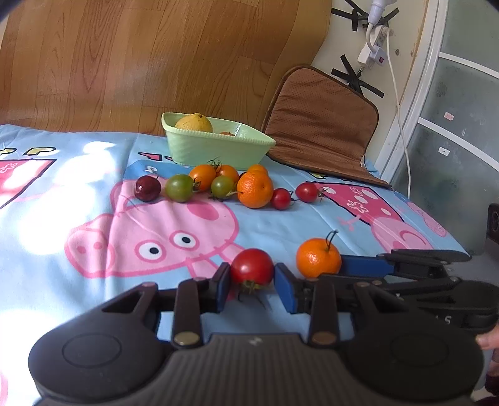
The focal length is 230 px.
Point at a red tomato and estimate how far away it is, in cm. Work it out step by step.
Position in the image: (252, 266)
Endpoints: (231, 264), (273, 268)
Size in the image = √((273 − 231)² + (268 − 264)²) = 42 px
Real size ≈ 2.8 cm
Distance = focal length × real size / size in the image = 230 × 2.8 / 42 = 15.3 cm
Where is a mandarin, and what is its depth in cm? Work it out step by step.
Position in the image: (254, 189)
Endpoints: (241, 203), (269, 175)
Size in the image = √((269 − 241)² + (203 − 175)²) = 40 px
Real size ≈ 4.3 cm
Distance = focal length × real size / size in the image = 230 × 4.3 / 40 = 24.7 cm
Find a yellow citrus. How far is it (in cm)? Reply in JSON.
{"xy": [194, 123], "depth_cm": 33.6}
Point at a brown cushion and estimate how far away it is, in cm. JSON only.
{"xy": [321, 125], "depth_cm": 56.9}
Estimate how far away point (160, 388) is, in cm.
3.7
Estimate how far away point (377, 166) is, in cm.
75.7
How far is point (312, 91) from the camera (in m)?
0.503
